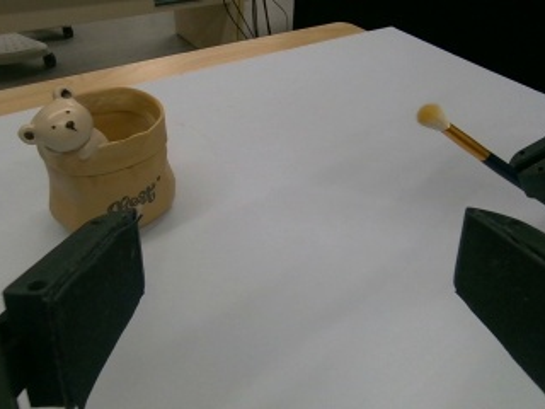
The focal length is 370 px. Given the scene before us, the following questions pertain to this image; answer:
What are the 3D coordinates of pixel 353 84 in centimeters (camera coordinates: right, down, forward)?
(10.1, -15.0, 46.4)

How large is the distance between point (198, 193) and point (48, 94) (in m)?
0.254

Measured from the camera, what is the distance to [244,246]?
0.259 meters

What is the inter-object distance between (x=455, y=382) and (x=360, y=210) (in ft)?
0.442

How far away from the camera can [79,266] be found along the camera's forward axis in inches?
2.69

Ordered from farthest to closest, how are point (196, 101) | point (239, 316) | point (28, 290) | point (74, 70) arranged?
point (74, 70) > point (196, 101) > point (239, 316) > point (28, 290)

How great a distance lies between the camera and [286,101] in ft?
1.358

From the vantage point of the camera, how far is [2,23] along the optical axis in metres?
1.100

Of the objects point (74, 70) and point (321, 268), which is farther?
point (74, 70)

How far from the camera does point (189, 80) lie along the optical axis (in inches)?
16.77

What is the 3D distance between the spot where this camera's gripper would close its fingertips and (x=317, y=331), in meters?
0.128

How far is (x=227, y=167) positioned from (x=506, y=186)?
254 mm

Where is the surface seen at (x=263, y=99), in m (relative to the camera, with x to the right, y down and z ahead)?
(-0.011, -0.117, 0.411)

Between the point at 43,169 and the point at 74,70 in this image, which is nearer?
the point at 43,169

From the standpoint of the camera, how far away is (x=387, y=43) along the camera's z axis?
58.0 cm

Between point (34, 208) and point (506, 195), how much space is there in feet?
1.272

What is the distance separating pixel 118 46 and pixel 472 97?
1798mm

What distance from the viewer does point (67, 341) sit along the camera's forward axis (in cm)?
6.3

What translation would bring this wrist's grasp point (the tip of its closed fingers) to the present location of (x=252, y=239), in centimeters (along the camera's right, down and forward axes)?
(-2.1, 1.9, 15.1)

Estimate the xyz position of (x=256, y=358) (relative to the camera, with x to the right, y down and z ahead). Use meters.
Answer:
(-0.009, 0.085, 0.203)

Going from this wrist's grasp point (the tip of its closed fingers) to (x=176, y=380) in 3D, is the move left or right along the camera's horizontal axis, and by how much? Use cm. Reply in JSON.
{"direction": "left", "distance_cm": 5.7}

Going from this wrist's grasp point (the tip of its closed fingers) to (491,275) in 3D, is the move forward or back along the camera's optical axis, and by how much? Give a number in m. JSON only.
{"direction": "back", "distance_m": 0.029}

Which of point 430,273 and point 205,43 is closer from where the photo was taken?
point 430,273

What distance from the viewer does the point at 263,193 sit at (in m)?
0.300

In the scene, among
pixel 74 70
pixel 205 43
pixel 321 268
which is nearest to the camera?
pixel 321 268

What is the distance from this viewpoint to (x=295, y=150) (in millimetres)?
348

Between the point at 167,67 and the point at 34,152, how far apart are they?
23.3 centimetres
